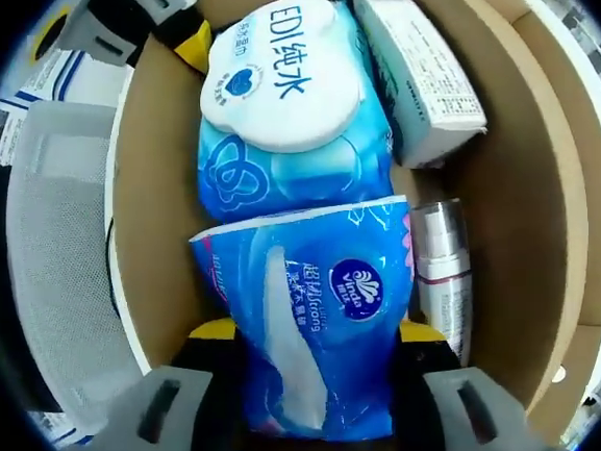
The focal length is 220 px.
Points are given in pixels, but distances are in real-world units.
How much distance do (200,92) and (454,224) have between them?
174mm

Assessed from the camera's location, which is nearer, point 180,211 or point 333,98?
point 333,98

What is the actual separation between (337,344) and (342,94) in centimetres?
9.2

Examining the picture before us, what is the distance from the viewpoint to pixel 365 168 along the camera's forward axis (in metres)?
0.08

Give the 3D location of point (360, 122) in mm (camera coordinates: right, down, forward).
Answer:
(22, -38, 73)

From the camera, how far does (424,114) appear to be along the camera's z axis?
0.06 m

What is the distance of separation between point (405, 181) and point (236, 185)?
0.313ft

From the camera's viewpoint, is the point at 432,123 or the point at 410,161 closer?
the point at 432,123

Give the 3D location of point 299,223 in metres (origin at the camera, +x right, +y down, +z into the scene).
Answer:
(0.000, -0.001, 0.072)

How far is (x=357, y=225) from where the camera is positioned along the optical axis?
0.225ft

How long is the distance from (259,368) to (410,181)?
0.13 meters

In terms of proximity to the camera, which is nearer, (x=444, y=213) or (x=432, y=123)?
(x=432, y=123)

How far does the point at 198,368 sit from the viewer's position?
0.06 metres

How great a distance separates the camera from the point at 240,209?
93mm

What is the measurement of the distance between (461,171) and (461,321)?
7.8 cm

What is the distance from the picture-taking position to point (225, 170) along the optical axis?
8.9 centimetres

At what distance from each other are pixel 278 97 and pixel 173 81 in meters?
0.08

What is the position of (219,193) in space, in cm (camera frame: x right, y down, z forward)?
(-3.6, -1.4, 9.3)

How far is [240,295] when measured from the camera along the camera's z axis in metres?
0.08

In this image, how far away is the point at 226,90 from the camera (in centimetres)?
8.0

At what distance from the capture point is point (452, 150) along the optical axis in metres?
0.08
